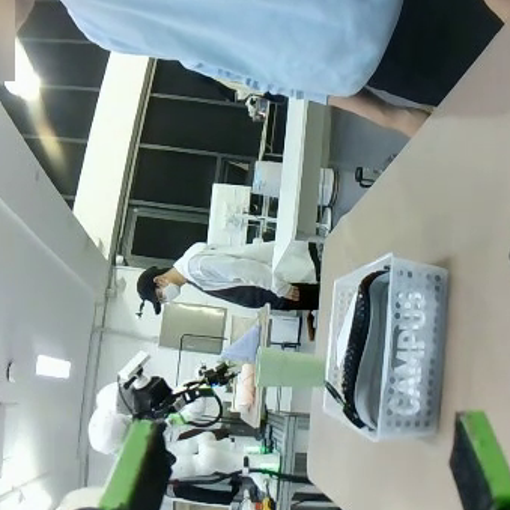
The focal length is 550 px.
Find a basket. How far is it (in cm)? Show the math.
Position in the image: (418, 286)
Edges: (378, 440), (393, 256)
Size in pixels = sqrt((393 - 378)^2 + (440 - 256)^2) = 185 px
Physical size: about 20.5 cm
Depth = focal length * physical size / size in pixels = 550 * 20.5 / 185 = 60.9 cm
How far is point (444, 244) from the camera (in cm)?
63.9
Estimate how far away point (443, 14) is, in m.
0.69
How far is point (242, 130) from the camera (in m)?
6.19
